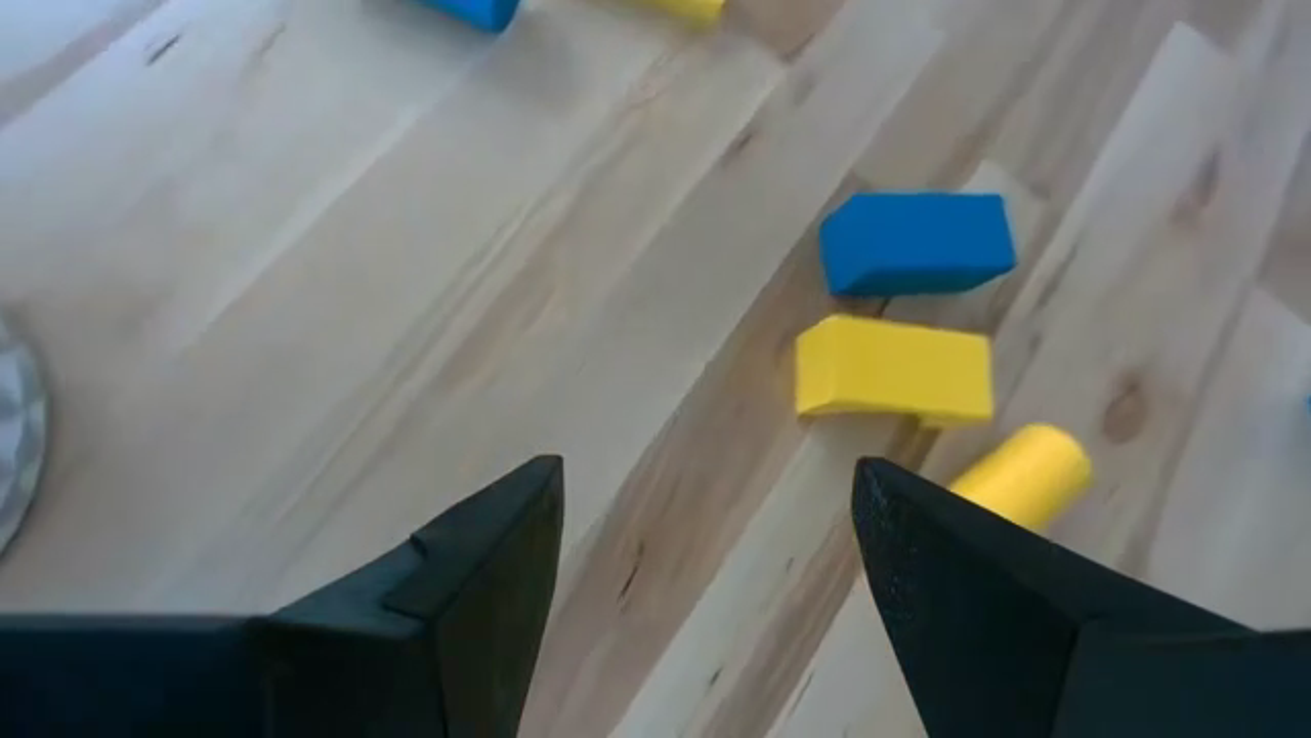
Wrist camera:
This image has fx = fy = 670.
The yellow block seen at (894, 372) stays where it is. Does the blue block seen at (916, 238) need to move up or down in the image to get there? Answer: Down.
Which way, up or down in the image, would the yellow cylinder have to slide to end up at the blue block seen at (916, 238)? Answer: Up.
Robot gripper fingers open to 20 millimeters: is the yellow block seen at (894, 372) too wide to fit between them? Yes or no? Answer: Yes.
